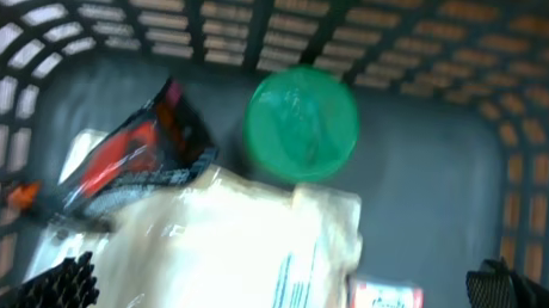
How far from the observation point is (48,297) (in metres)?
0.083

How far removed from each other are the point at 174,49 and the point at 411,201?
218 mm

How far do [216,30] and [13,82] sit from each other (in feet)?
0.436

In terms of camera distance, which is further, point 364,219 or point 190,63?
point 364,219

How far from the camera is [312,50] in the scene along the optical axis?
234 millimetres

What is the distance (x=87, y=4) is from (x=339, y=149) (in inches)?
6.31

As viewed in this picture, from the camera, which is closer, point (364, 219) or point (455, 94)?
point (455, 94)

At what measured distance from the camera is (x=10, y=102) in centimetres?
24.2

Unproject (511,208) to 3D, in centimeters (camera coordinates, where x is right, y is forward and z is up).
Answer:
(18.6, 29.8, -4.3)

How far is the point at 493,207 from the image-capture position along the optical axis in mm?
314

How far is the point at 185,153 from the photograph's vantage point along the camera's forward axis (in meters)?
0.276

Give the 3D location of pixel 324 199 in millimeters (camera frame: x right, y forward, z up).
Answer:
(39, 301, -36)

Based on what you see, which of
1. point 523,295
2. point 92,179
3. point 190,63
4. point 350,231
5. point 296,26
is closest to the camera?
point 523,295

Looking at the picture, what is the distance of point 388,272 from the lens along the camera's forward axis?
12.20 inches

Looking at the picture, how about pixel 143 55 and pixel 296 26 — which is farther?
pixel 143 55

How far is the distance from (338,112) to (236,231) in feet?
0.379

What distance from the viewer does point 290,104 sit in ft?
0.724

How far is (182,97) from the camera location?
29.1cm

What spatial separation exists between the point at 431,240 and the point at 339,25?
0.206 metres

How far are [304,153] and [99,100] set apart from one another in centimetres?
16.6

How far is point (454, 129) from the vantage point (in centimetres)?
32.6

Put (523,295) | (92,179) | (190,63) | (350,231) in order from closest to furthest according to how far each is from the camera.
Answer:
(523,295), (92,179), (190,63), (350,231)

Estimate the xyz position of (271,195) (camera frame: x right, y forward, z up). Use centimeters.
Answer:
(-0.2, 29.6, -3.1)
